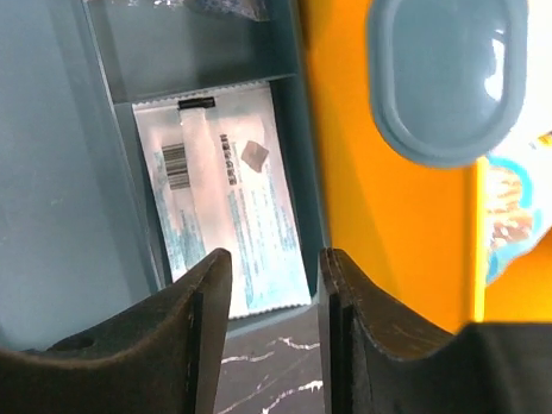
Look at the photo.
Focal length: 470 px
(1) how far left-right is the white packet at (212, 157) relative to the hand
Solution: Left by 2.9 cm
(2) How far forward until the jaws are level with the white packet at (212, 157)?
Solution: 6.3 cm
